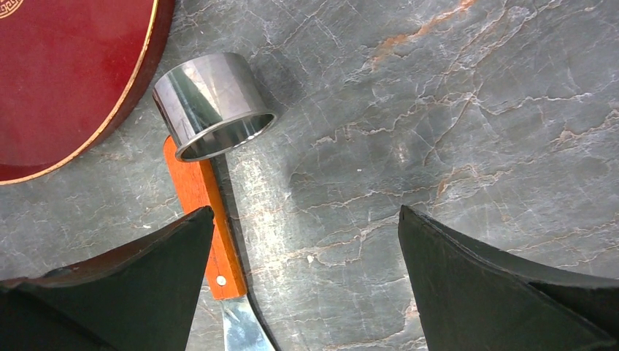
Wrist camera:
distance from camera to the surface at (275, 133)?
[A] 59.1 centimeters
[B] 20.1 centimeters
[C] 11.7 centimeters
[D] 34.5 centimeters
[B] 20.1 centimeters

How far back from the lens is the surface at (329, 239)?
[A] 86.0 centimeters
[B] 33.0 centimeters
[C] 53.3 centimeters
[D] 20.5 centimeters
[D] 20.5 centimeters

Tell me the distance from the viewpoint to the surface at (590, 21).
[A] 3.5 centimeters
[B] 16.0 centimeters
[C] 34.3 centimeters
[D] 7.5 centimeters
[B] 16.0 centimeters

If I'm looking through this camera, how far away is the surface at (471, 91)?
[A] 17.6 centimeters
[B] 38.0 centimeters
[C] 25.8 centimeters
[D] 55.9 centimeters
[A] 17.6 centimeters

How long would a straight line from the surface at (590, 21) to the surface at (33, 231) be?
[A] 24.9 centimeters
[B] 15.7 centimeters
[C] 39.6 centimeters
[C] 39.6 centimeters

